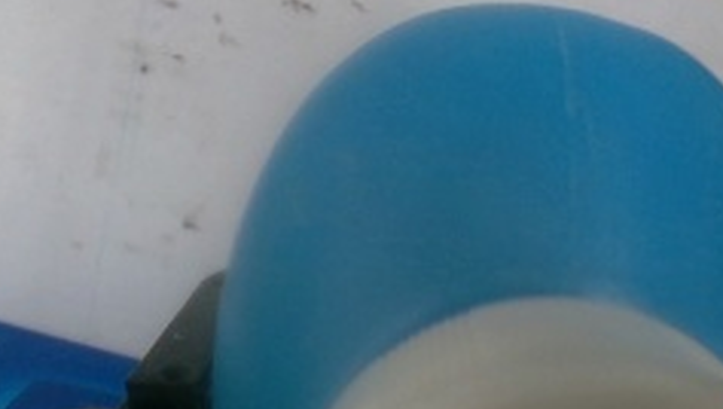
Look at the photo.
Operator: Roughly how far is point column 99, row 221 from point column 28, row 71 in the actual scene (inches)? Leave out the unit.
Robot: 3.0
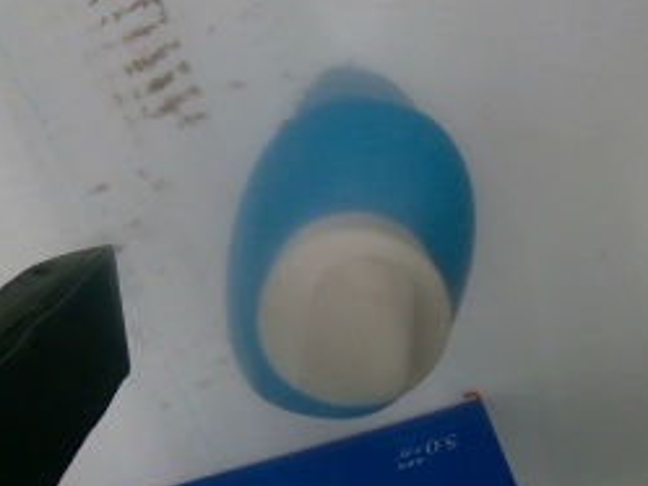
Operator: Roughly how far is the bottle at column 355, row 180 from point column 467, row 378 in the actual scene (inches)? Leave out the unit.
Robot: 9.1
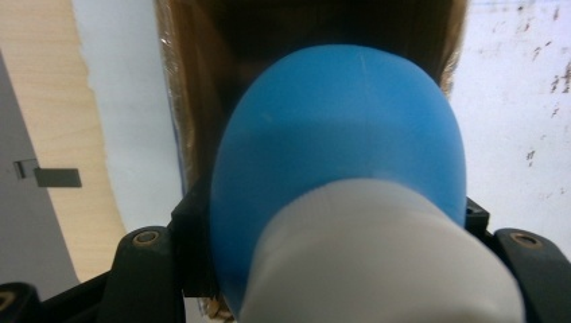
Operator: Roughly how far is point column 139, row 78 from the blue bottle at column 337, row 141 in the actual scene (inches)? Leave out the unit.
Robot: 9.9
